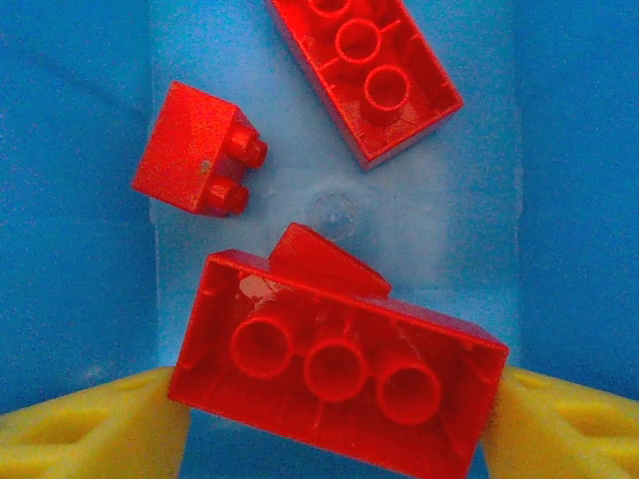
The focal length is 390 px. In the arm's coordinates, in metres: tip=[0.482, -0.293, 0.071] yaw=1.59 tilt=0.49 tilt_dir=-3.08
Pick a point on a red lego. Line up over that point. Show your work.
Red lego: at (329, 371)
Going straight down, the gripper lands at: (329, 387)
Gap right in the picture ≈ 0.000 m
Gap up in the picture ≈ 0.007 m
Picture right, in the arm's axes = (cos(yaw), sin(yaw)) = (cos(1.59), sin(1.59)) = (-0.019, 1.000)
Picture up, in the arm's axes = (-sin(yaw), cos(yaw)) = (-1.000, -0.019)
Move = gap right * picture right + gap up * picture up = 0.000 * (-0.019, 1.000) + 0.007 * (-1.000, -0.019) = (-0.007, 0.000) m
Goal = tip + move = (0.482, -0.293) + (-0.007, 0.000) = (0.475, -0.293) m
Distance to move = sqrt((-0.007)^2 + 0.000^2) = 0.007 m
Lined up before moving (within 0.02 m)? 0.007 < 0.02, so yes
